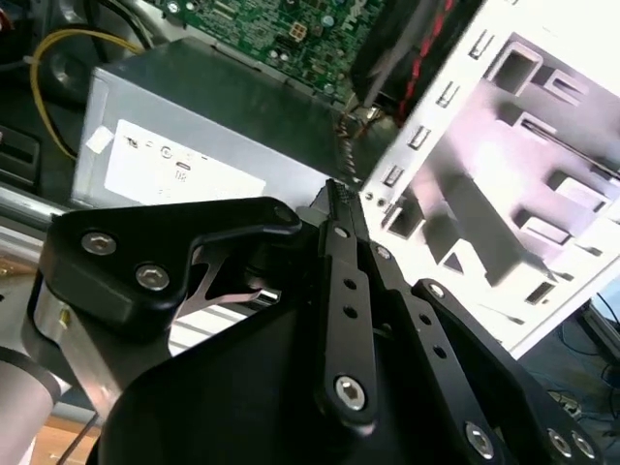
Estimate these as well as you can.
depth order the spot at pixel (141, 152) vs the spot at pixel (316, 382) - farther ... the spot at pixel (141, 152)
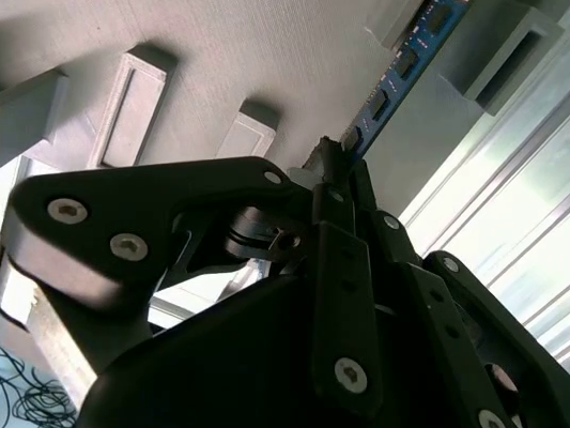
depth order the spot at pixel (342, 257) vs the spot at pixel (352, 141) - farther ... the spot at pixel (352, 141)
